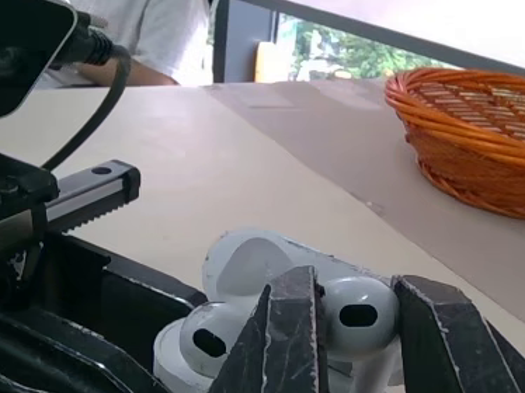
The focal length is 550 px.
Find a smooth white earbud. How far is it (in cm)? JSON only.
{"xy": [212, 327], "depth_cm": 10.7}
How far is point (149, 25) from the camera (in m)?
1.043
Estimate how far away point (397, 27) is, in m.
0.971
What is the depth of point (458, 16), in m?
0.885
